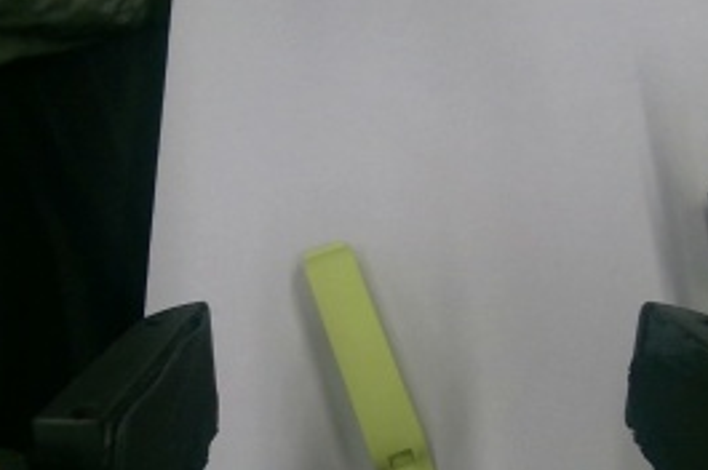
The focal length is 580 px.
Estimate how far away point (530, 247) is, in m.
0.155
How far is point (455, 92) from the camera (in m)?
0.166
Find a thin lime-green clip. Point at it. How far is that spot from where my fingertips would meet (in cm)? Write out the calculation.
Where the fingertips would meet: pixel (416, 332), depth ~ 11.2 cm
Thin lime-green clip: pixel (394, 436), depth ~ 13.8 cm
Forward = object depth - fingertip depth = 13.8 - 11.2 = 2.6 cm
Right of the fingertips ~ -0.3 cm
Down from the fingertips ~ 2.6 cm
Distance = sqrt(forward**2 + right**2 + down**2) = sqrt(2.6**2 + (-0.3)**2 + 2.6**2) = 3.7 cm
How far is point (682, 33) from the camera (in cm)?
17.2
